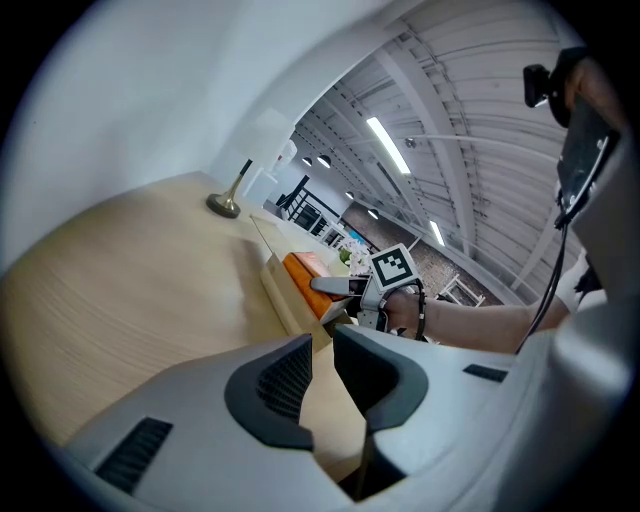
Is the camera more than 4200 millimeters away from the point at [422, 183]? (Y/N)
N
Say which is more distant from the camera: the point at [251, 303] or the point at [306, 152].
My answer is the point at [306, 152].
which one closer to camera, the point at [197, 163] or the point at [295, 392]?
The point at [295, 392].
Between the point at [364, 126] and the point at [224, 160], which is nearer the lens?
The point at [224, 160] sits closer.
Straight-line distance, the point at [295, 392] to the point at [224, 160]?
It comes to 1197 millimeters.
